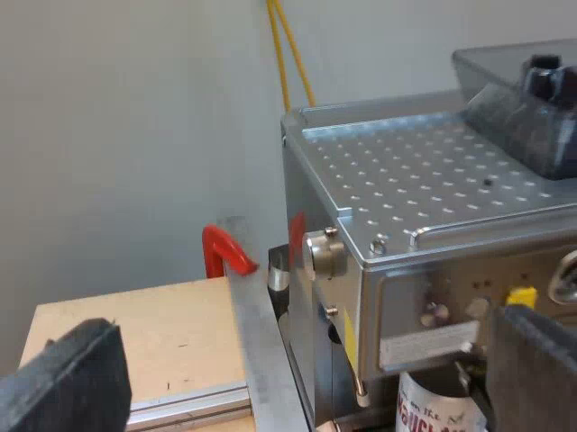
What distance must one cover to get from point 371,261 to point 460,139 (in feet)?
0.640

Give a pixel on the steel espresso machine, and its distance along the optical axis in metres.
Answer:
[424,180], 0.405 metres

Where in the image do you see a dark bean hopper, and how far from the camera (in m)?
[532,99], 0.385 m

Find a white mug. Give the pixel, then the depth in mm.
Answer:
[440,407], 458 mm

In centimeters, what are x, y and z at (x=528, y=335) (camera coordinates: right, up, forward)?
(4.2, -1.9, 9.9)

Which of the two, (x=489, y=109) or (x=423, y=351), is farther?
(x=489, y=109)

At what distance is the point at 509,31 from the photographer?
3.360 ft

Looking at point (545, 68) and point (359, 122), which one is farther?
point (359, 122)

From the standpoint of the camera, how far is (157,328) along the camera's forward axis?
75.0 cm

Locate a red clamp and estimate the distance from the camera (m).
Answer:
(221, 252), 0.796 m

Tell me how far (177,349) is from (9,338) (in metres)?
0.534

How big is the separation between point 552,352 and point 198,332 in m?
0.683

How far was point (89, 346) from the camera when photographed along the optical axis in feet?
0.332

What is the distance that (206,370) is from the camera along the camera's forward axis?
0.684m

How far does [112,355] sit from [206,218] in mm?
951

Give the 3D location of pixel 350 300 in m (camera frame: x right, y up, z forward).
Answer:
(0.036, -0.046, 0.357)

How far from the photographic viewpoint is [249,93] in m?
0.954

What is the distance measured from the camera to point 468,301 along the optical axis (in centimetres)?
35.6

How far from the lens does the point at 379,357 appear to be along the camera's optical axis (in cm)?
36.0

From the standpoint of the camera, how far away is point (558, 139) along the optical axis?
0.372 metres

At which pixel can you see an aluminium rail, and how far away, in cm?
(261,351), 64.4 cm

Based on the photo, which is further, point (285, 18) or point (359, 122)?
point (285, 18)
